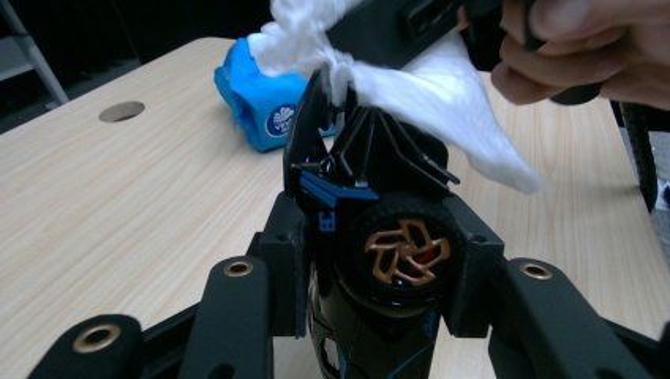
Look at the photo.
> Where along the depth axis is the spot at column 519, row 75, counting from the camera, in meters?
Roughly 0.168 meters.
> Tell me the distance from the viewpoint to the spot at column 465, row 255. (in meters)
Roughly 0.076 meters.
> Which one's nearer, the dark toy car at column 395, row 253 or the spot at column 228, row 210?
The dark toy car at column 395, row 253.
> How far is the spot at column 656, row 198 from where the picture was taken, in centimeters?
Roughly 26.7 centimeters.
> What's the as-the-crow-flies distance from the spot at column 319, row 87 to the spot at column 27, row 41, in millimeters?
Roughly 2084 millimeters.
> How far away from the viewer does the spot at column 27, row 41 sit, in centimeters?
Roughly 152.2 centimeters.
